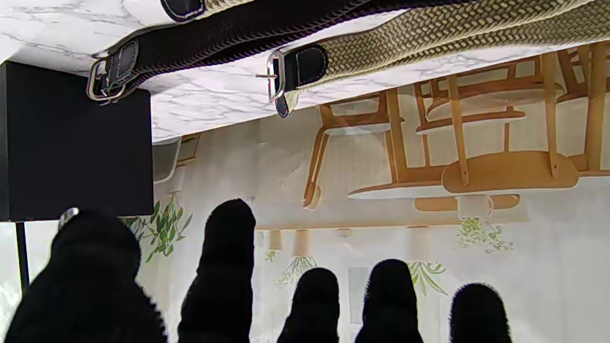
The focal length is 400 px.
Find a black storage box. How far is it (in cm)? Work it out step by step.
Pixel: (60, 147)
Edges: (58, 72), (63, 211)
Span in pixels = √((63 - 58)² + (211 - 72)²) = 139 px
Actual span ≈ 13.5 cm
Depth = focal length · actual span / span in pixels = 400 · 13.5 / 139 = 38.8 cm
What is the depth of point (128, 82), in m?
0.33
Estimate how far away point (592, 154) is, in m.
0.55
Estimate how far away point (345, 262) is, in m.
0.68
